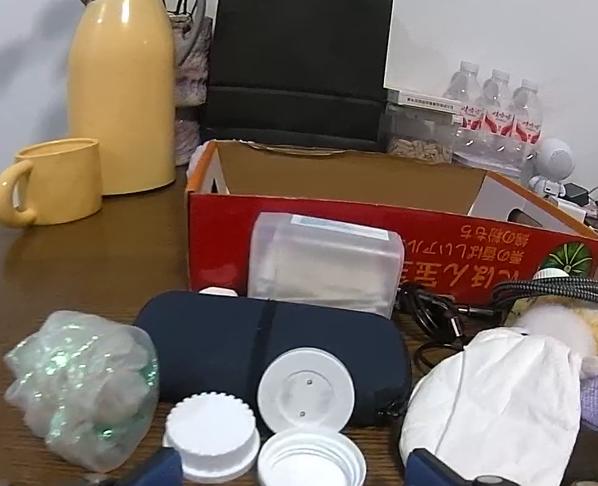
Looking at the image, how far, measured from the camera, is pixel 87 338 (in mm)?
157

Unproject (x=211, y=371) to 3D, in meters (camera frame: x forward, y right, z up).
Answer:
(0.192, -0.039, -0.056)

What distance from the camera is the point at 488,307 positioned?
0.310 m

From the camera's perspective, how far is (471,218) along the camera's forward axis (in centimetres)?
29.3

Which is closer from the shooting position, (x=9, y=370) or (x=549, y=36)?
(x=9, y=370)

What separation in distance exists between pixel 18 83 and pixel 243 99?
1.482 feet

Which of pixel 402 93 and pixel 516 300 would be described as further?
pixel 402 93

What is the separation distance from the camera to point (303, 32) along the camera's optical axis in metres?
0.613

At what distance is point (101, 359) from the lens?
154 millimetres

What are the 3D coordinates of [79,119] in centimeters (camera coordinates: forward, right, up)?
(47.7, -25.1, 15.7)

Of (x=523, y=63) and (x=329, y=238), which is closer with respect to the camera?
(x=329, y=238)

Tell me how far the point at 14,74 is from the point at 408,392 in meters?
0.861

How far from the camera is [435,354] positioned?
25.6cm

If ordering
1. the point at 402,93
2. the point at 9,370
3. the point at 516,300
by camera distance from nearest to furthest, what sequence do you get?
the point at 9,370 → the point at 516,300 → the point at 402,93

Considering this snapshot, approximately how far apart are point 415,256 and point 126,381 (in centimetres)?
20.7

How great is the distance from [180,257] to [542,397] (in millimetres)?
280

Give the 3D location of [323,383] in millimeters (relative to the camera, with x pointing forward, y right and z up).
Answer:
(179, 10, -57)

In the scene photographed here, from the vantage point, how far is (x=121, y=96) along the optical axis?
0.475m

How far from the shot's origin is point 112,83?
1.529 feet

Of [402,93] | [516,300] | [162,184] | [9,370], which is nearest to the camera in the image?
[9,370]

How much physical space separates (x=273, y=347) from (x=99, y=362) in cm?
7.9

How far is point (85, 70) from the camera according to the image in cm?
45.7

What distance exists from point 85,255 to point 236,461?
0.259m
